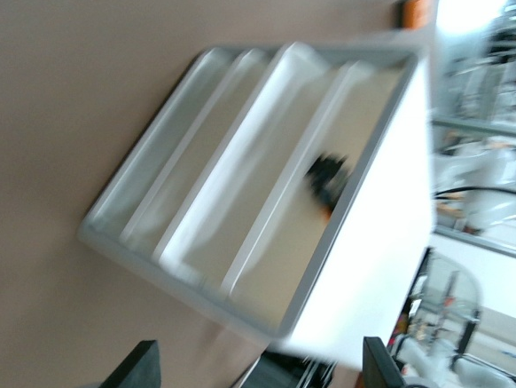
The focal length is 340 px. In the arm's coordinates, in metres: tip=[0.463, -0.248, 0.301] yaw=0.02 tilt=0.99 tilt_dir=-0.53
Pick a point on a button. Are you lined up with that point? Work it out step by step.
Button: pixel (327, 180)
Going straight down, the gripper lands at: (21, 185)
Offset right in the picture ≈ 0.181 m
Offset up in the picture ≈ -0.004 m
Picture right, in the arm's axes = (cos(yaw), sin(yaw)) = (cos(0.02), sin(0.02)) = (1.000, 0.020)
Picture up, in the arm's axes = (-sin(yaw), cos(yaw)) = (-0.020, 1.000)
Move = offset right × picture right + offset up × picture up = 0.181 × (1.000, 0.020) + (-0.004) × (-0.020, 1.000) = (0.181, 0.000) m
New position = tip + move = (0.463, -0.248) + (0.181, 0.000) = (0.644, -0.248) m
Distance to move = √(0.181² + 0.000²) = 0.181 m
Lined up (within 0.02 m)? 0.181 ≥ 0.02, so no
